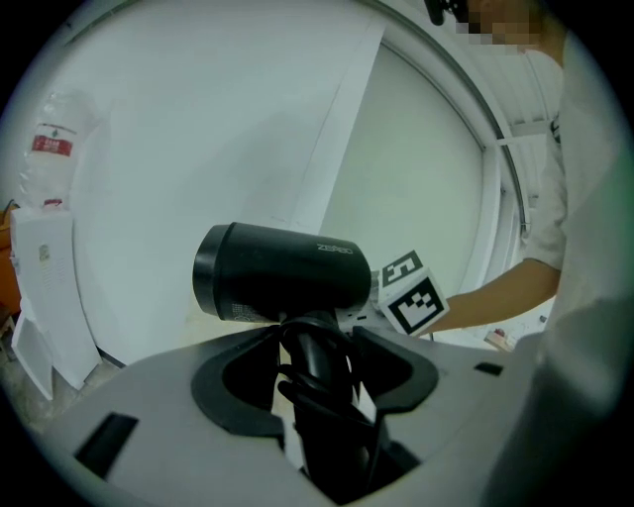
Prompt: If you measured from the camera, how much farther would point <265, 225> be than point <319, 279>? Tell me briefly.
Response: Point <265, 225> is 30.4 centimetres farther back.

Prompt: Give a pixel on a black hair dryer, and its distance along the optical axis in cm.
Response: <281, 273>, 10.7 centimetres

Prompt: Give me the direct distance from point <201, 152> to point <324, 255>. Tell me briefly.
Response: About 49.4 centimetres.

